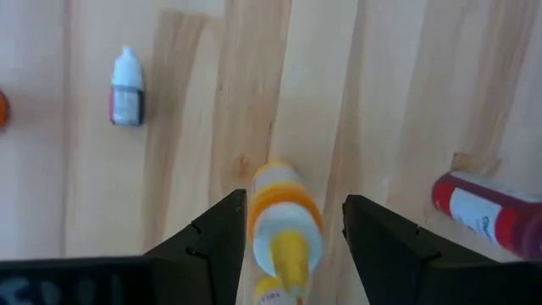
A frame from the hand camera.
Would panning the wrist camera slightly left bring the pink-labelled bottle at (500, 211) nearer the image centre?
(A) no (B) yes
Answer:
A
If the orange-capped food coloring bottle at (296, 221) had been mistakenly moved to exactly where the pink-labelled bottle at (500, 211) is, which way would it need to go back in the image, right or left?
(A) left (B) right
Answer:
A
